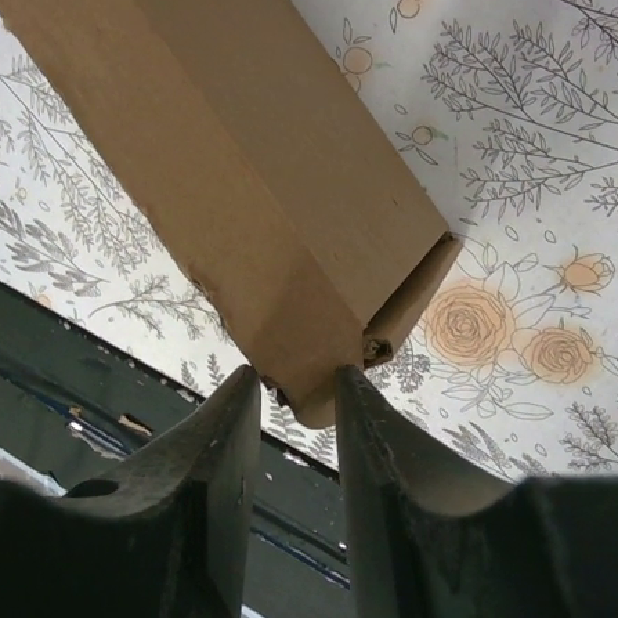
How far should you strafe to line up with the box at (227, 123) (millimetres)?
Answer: Left by 17 millimetres.
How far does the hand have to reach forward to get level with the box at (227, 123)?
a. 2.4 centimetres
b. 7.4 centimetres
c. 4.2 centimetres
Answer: c
